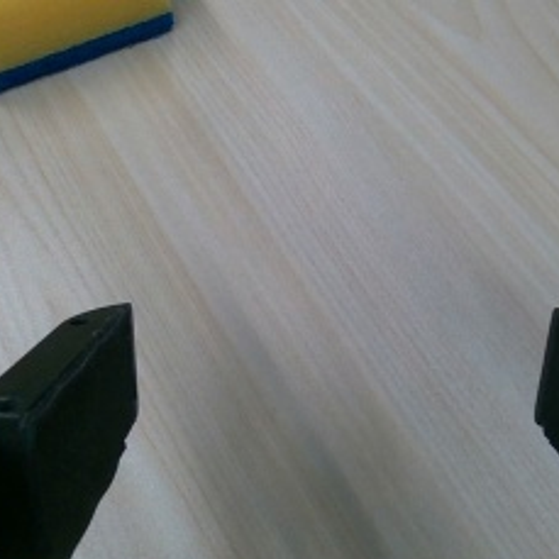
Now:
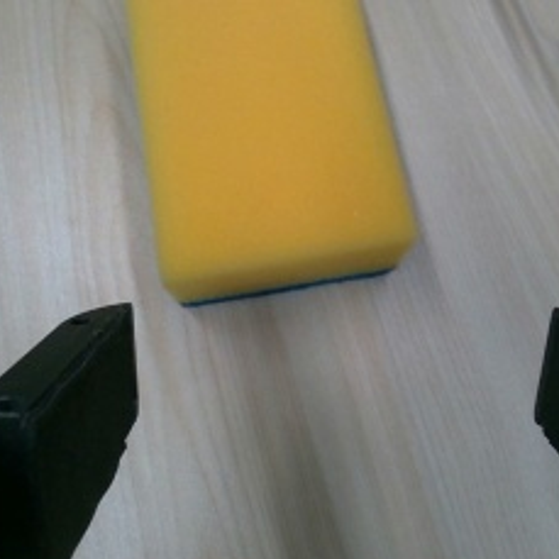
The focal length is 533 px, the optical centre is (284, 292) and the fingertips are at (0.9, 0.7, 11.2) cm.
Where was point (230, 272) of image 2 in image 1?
[6, 23]
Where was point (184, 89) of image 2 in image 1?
out of view
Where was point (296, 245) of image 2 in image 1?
out of view
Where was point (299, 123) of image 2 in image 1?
out of view
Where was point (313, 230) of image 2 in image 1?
out of view
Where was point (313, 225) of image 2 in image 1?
out of view
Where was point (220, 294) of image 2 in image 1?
[11, 64]
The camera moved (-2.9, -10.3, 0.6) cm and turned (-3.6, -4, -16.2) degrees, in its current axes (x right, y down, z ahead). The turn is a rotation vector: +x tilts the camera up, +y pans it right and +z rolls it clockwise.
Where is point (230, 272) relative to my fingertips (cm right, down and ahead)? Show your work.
Same point in image 1: (6, 23)
Lens distortion: small
Without the rotation = (6, 23) rotated by (3.6, 4, 16.2) degrees = (132, -75)
Shift in y = -75 - 272 = -347 px
Pixels from centre = -75 - 292 = -367 px
Depth = (focal length * move down - pixels from centre * move ahead) / shift = (533 * (-10.3) - (-367) * 0.6) / (-347) = (-5489.9 - (-220.2)) / (-347) = -5269.7 / (-347) = 15.2 cm
Right of the camera = (x - centre x) * depth / focal length = (230 - 284) * 15.2 / 533 = -1.5 cm
Down from the camera = (y - centre y) * depth / focal length = (272 - 292) * 15.2 / 533 = -0.6 cm
Offset = (right, down, depth) - fingertips = (-1.5, -0.6, 15.2) - (0.9, 0.7, 11.2) = (-2.4, -1.3, 4.0) cm
Between the fingers? no
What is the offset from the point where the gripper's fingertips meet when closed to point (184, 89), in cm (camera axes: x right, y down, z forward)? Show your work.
Same point in image 1: out of view, so can't triangulate
Estimated depth ≈ 15.0 cm
Right of the camera = (x - centre x) * depth / focal length = (184 - 284) * 15.0 / 533 = -2.8 cm
Down from the camera = (y - centre y) * depth / focal length = (89 - 292) * 15.0 / 533 = -5.7 cm
Offset = (right, down, depth) - fingertips = (-2.8, -5.7, 15.0) - (0.9, 0.7, 11.2) = (-3.7, -6.4, 3.8) cm
Between the fingers? no
